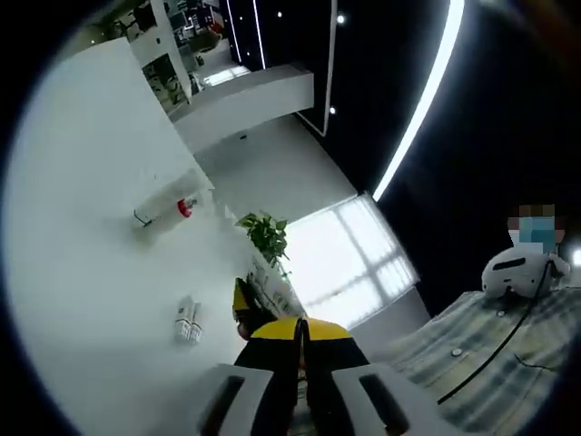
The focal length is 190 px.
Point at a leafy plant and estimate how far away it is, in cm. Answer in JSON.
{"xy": [268, 236], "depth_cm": 116.6}
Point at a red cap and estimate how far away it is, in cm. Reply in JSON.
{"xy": [185, 209], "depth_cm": 33.7}
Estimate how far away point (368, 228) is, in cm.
289.1
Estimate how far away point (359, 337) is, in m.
2.327
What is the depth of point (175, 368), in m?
0.212
